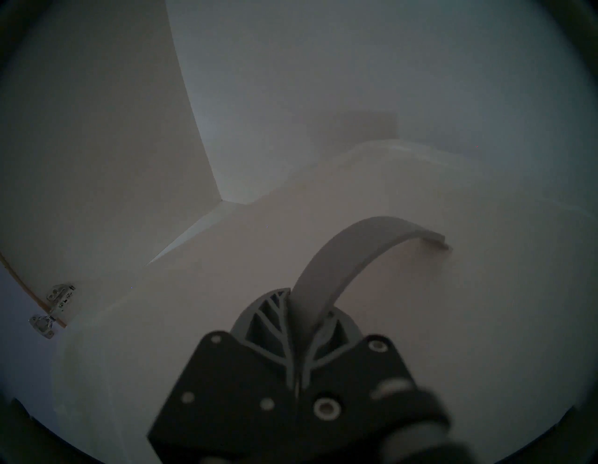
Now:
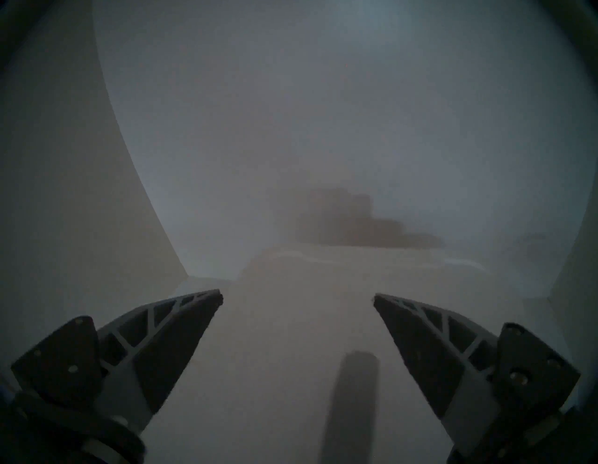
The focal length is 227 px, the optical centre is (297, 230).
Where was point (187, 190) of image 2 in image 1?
[233, 106]
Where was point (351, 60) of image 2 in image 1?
out of view
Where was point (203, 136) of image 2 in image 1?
[257, 49]
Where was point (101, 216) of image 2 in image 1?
[148, 122]
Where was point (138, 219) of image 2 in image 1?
[182, 133]
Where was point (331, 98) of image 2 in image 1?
[391, 20]
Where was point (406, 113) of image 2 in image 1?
[462, 46]
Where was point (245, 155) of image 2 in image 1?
[296, 71]
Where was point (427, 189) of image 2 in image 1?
[476, 127]
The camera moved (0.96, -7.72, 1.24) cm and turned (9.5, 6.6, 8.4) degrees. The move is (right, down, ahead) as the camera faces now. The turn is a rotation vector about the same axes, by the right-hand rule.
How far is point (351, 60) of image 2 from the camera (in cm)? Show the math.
In image 1: out of view, so can't triangulate
Estimated depth: about 28.8 cm
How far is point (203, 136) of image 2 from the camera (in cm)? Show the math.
In image 1: (257, 49)
Lens distortion: too large to triangulate
Estimated depth: about 40.4 cm
